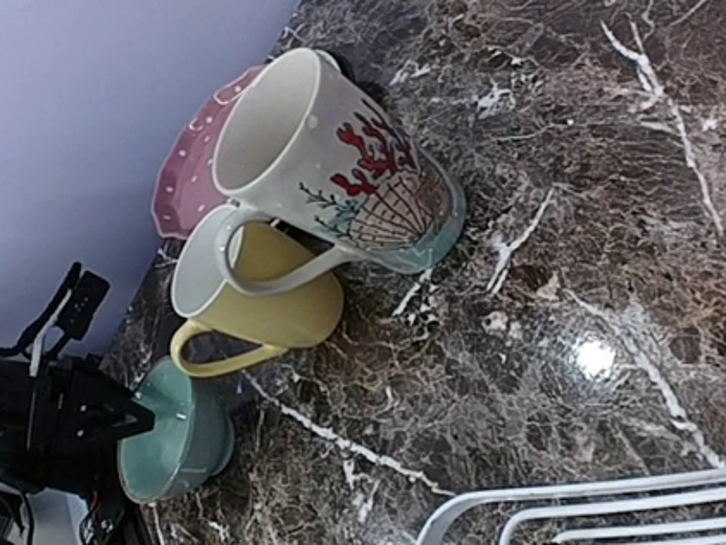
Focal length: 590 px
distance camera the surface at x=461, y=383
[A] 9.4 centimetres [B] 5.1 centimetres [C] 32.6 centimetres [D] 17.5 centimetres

C

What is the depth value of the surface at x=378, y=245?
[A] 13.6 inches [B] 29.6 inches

A

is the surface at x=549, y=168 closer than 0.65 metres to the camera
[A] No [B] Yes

B

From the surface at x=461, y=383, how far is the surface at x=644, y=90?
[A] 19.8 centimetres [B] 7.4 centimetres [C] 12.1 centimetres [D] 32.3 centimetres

A

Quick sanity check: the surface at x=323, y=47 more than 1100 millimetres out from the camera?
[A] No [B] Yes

A

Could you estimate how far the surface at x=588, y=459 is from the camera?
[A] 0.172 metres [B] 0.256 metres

B

